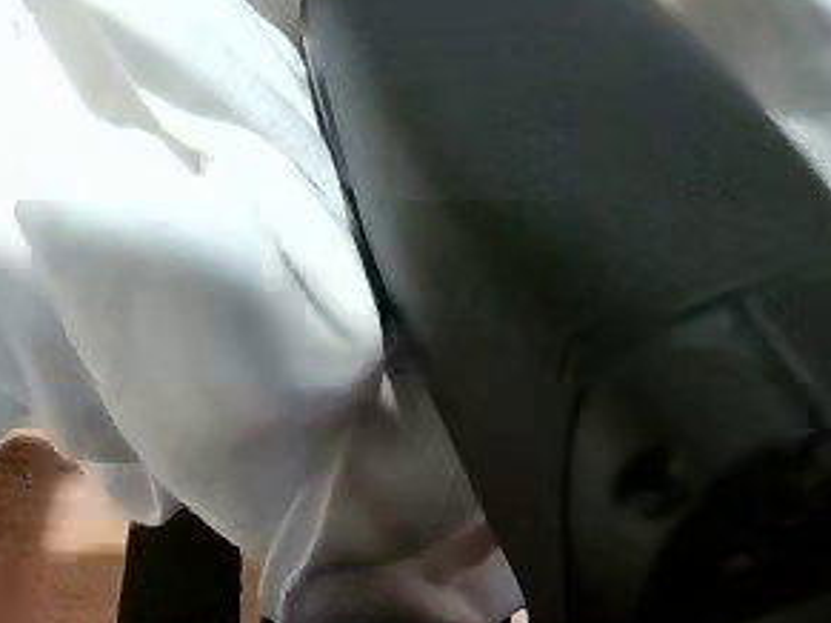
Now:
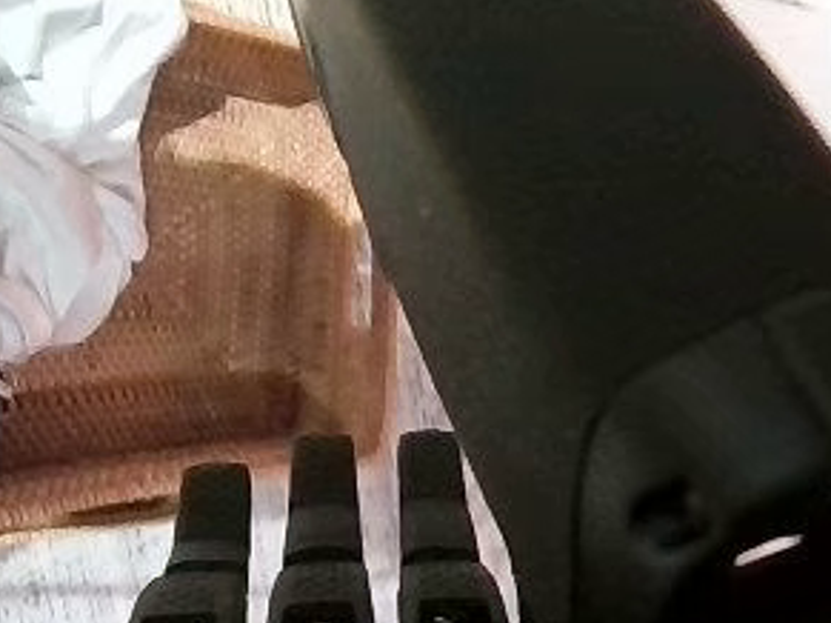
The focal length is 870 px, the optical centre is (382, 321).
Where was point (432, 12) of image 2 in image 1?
on the gripper
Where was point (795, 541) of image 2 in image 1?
on the gripper
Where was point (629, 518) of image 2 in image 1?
on the gripper
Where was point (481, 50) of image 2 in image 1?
on the gripper
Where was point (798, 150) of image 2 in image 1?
on the gripper
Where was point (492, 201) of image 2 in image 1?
on the gripper
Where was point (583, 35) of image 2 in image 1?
on the gripper
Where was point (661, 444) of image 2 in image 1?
on the gripper
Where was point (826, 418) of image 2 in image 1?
on the gripper
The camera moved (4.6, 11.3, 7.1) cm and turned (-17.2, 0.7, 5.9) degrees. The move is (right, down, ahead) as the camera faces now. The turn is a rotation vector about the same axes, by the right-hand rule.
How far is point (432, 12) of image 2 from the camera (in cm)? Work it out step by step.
In image 1: it moves with the camera, so can't triangulate
Estimated depth ≈ 7.0 cm
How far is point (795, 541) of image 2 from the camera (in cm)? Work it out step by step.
In image 1: it moves with the camera, so can't triangulate
Estimated depth ≈ 5.0 cm
